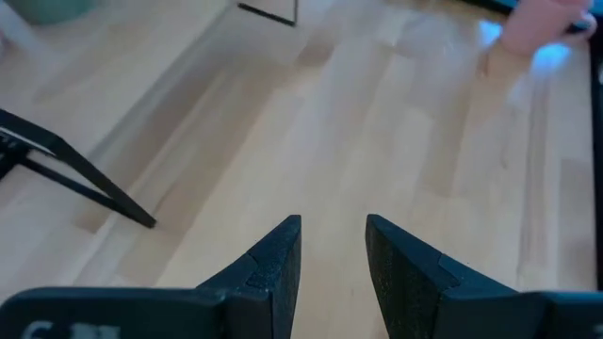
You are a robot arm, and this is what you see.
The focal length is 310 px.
How big is the sideways gap from the hand to the green mug near (42, 15), and which way? Measure in mm. Use a full sentence.
Measured sideways from the fingers, the position of the green mug near (42, 15) is 253 millimetres to the left.
From the hand camera, give the green mug near (42, 15)'s vertical offset from the gripper centerline. Measure in mm. Use a full sentence.
Seen from the wrist camera, the green mug near (42, 15) sits off the gripper axis vertically, at 97 millimetres up.
Distance from the jaw tips to the green mug near (42, 15) along the approach axis? Measure in mm. Use a full sentence.
The forward offset of the green mug near (42, 15) from the gripper's fingertips along the gripper's pointing direction is 216 millimetres.
